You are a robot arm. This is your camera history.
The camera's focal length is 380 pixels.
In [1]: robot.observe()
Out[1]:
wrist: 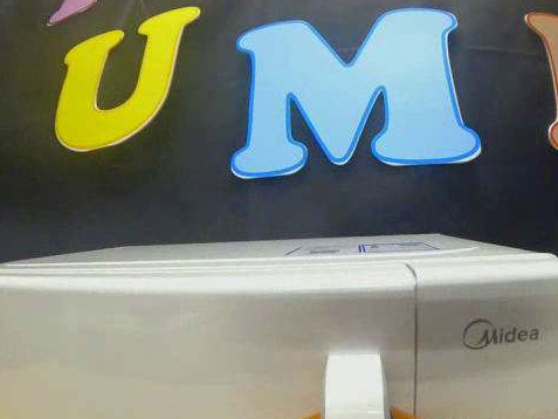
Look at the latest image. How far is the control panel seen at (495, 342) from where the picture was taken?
about 12.4 cm
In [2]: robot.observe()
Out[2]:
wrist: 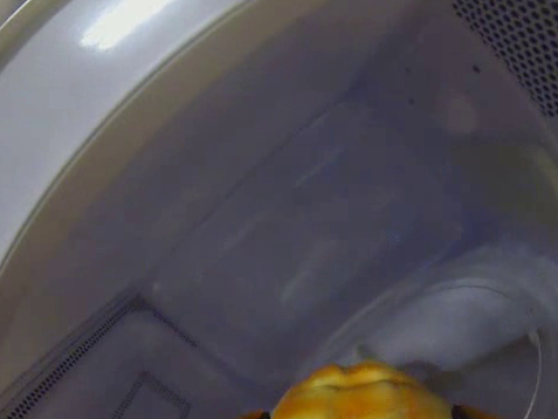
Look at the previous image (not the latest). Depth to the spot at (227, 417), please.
about 15.0 cm
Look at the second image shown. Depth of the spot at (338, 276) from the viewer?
about 25.4 cm
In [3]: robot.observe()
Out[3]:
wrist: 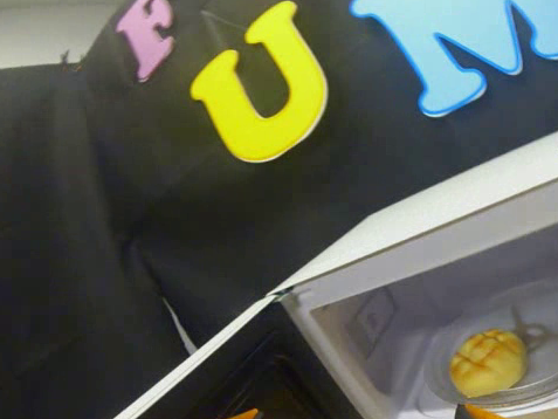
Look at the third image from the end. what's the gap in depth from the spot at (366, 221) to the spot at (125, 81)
about 12.6 cm
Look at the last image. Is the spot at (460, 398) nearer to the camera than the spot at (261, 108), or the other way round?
the spot at (460, 398)
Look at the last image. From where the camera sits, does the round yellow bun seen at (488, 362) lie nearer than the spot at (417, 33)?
yes
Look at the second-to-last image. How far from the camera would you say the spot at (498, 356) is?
about 13.7 cm
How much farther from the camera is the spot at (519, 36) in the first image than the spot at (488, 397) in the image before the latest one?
34.0 cm
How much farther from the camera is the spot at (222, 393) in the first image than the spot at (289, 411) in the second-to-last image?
3.9 cm
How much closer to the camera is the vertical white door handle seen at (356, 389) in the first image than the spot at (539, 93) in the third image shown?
29.5 cm
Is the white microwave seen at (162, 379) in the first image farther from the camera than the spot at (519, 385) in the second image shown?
yes
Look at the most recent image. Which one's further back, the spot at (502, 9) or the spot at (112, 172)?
the spot at (112, 172)
